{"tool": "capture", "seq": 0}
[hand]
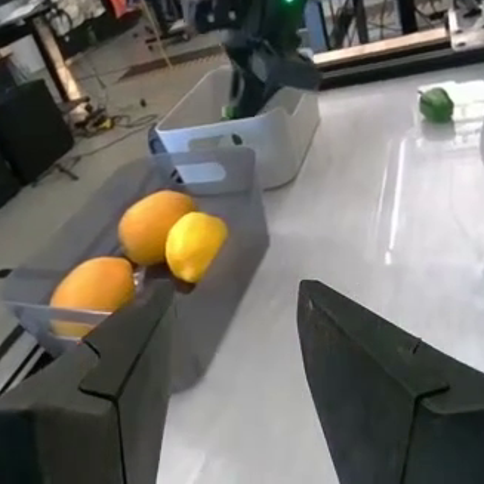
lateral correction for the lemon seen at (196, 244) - 13 millimeters to the left
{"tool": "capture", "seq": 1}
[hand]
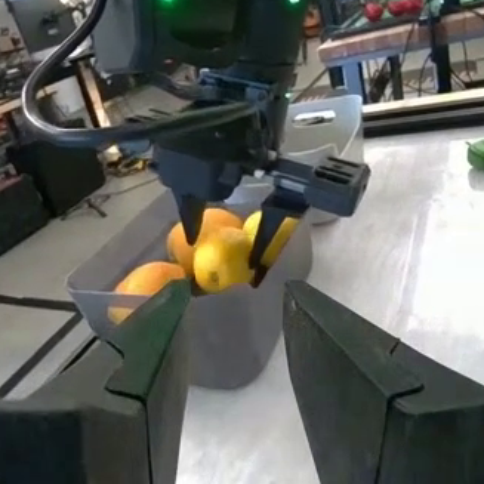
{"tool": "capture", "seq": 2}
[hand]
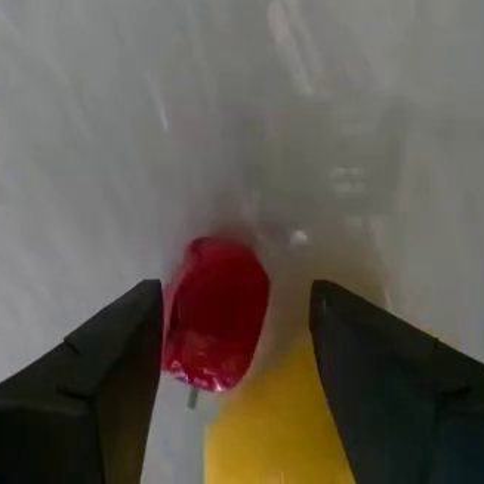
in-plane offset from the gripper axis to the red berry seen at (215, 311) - 6 millimeters to the left and 2 millimeters down
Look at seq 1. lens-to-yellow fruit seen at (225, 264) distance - 370 millimeters
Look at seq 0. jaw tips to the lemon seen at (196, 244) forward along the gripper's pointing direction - 242 millimeters
